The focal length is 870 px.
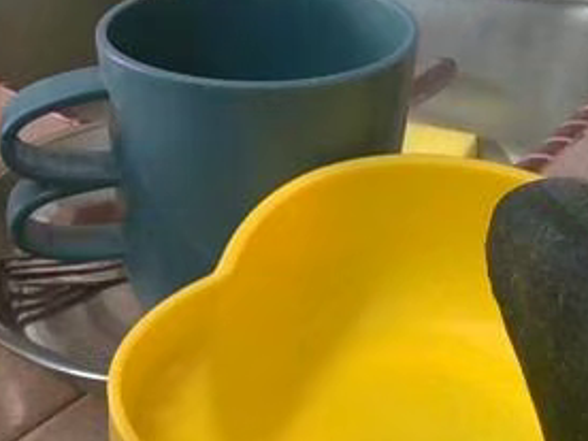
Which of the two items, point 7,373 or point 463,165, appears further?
point 7,373

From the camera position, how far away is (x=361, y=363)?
0.707 feet

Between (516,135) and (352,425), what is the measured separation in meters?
0.452

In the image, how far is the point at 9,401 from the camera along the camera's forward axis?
0.239 meters

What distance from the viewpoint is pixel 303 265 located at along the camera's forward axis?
0.668 feet

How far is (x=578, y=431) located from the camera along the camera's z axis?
86mm

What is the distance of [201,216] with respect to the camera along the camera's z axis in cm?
21.8

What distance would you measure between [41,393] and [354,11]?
144 millimetres

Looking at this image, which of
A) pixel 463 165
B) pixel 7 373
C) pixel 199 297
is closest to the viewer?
pixel 199 297

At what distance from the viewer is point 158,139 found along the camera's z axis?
21.2 centimetres

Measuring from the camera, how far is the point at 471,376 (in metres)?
0.216

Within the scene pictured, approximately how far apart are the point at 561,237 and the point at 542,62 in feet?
1.712

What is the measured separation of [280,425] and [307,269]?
1.41 inches

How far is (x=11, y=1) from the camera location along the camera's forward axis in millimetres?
599

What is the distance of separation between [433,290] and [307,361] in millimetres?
38

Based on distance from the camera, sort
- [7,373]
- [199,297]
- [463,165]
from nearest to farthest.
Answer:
1. [199,297]
2. [463,165]
3. [7,373]

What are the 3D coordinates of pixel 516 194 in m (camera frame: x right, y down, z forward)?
(0.025, -0.003, 0.102)

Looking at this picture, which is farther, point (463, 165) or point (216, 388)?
point (463, 165)

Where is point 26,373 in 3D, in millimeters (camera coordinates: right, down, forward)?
(-80, 46, 250)

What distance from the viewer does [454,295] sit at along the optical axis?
0.222 meters

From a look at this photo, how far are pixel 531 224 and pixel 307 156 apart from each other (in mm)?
116

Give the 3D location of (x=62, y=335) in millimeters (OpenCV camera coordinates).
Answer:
(-72, 36, 261)
